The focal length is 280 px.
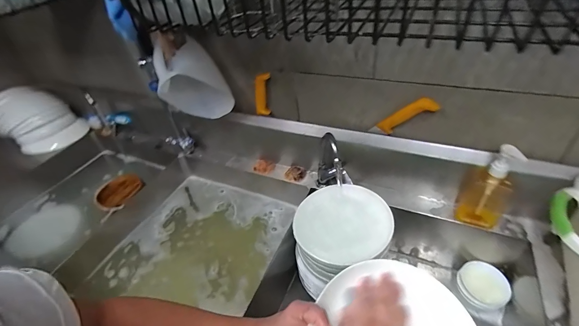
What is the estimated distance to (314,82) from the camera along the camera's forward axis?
76.1cm

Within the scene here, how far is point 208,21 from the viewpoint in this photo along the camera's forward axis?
422mm

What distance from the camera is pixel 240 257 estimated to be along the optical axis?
2.674 feet

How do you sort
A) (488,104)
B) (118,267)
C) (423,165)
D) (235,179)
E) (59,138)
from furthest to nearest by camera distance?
(59,138) > (235,179) > (118,267) > (423,165) > (488,104)

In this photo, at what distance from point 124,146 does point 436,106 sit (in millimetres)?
1287

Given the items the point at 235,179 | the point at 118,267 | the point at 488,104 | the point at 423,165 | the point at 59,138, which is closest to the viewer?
the point at 488,104

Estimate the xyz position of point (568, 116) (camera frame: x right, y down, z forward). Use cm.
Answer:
(54.1, -9.1, 54.9)

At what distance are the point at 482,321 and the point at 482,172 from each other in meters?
0.381

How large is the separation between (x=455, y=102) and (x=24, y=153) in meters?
1.631

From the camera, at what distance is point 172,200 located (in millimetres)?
1027

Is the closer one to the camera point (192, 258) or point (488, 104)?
point (488, 104)

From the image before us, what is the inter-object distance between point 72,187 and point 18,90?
0.543 m

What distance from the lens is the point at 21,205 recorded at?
113.8 cm

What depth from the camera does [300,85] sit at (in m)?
0.779

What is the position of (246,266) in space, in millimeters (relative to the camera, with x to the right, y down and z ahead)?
(-120, 292, 795)

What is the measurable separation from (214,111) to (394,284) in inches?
25.16

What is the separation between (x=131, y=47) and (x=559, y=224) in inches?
43.99

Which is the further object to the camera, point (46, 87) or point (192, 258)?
point (46, 87)

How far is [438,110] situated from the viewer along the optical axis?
2.085 ft

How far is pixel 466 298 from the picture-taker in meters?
0.725

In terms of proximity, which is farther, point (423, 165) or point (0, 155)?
point (0, 155)

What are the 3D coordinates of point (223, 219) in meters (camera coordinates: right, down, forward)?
(-0.222, 0.190, 0.956)

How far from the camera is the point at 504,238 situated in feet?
2.270
